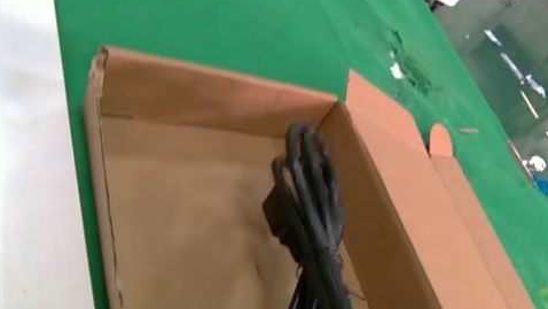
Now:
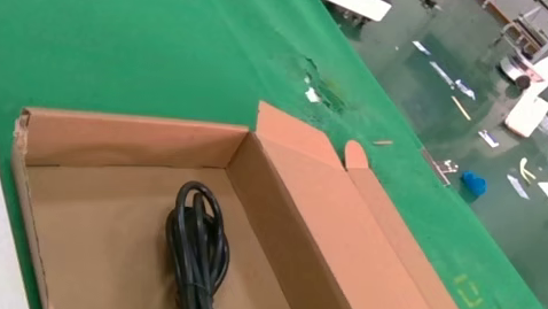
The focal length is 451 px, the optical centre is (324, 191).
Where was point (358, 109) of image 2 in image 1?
[443, 91]
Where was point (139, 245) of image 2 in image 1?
[211, 216]
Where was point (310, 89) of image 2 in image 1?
[394, 64]
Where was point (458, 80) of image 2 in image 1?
[528, 75]
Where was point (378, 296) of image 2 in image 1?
[469, 304]
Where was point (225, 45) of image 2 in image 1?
[310, 8]
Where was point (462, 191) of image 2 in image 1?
hidden
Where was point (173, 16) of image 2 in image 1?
out of view
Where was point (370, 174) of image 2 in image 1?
[455, 163]
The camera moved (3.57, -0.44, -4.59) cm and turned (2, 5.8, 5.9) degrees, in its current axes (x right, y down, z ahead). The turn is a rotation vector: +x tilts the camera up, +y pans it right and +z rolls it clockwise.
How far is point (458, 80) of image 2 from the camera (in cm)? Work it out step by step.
In image 1: (528, 75)
Lens distortion: small
Corrected for the turn = (528, 75) rotated by (-2, -5.8, -5.9) degrees = (462, 79)
Disparity in x = 462 - 458 = 4 px, too small to triangulate
Depth ≈ 385.9 cm
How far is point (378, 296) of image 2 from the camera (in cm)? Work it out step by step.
In image 1: (469, 304)
Lens distortion: small
Corrected for the turn = (469, 304) rotated by (-2, -5.8, -5.9) degrees = (432, 304)
Disparity in x = 432 - 378 = 54 px
Pixels from centre = 432 - 324 = 108 px
Depth = (focal length × move right - pixels from centre × move ahead) / disparity = (451 × 3.57 - 108 × (-4.59)) / 54 = (1610.07 - (-495.72)) / 54 = 2105.79 / 54 = 39.0 cm
